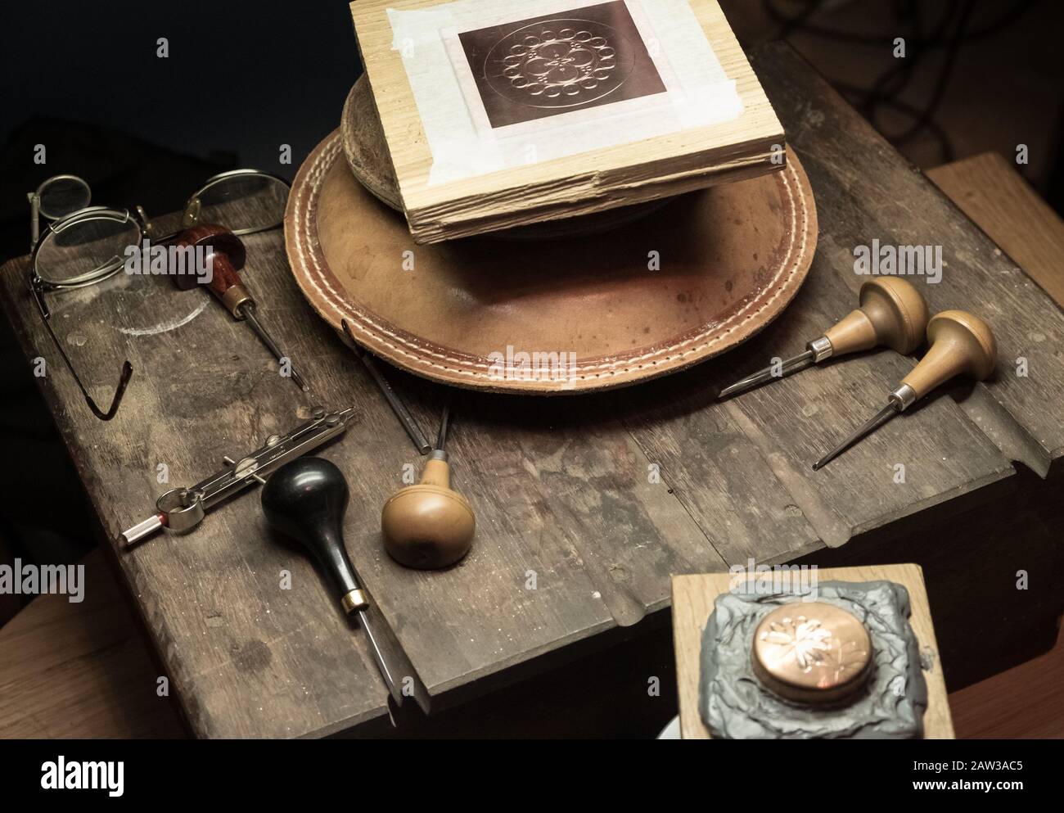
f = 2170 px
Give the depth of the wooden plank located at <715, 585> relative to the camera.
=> Estimated at 0.805m.
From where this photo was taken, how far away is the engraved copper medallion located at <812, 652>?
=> About 0.756m.
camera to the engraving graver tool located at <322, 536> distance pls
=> Close to 0.894m.
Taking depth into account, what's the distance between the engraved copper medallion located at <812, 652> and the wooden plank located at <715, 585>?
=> Roughly 0.060m in a straight line.
